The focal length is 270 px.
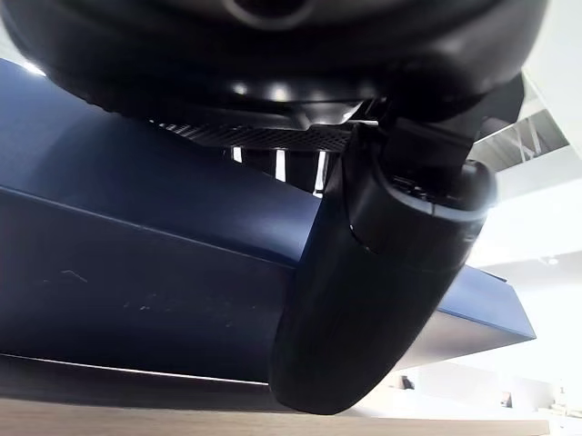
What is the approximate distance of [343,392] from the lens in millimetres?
66

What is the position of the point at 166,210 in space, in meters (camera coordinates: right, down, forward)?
(-0.032, -0.005, 0.065)

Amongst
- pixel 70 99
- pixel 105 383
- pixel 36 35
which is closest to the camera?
pixel 36 35

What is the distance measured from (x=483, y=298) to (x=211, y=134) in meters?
0.130

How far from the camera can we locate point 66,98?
70 millimetres

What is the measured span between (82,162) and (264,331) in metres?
0.072

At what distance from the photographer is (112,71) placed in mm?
44

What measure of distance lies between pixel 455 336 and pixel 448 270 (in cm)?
9.7

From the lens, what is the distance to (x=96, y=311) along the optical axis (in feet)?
0.293

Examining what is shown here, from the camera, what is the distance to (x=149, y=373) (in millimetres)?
111

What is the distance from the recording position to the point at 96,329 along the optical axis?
9.7cm

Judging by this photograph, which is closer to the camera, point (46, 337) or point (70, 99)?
point (70, 99)

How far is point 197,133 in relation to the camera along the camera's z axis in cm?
7.7

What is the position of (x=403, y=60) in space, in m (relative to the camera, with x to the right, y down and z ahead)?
(0.015, -0.025, 0.040)

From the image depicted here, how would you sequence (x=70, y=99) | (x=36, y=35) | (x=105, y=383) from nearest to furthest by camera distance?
1. (x=36, y=35)
2. (x=70, y=99)
3. (x=105, y=383)

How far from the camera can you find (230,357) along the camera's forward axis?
0.355ft

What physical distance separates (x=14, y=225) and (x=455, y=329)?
0.147 m

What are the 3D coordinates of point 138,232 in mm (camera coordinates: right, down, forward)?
(-36, 0, 61)

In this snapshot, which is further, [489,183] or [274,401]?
[274,401]

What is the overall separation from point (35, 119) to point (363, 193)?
0.248ft

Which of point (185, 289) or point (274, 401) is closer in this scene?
point (185, 289)

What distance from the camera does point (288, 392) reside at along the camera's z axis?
66mm

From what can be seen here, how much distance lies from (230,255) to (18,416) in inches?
2.55
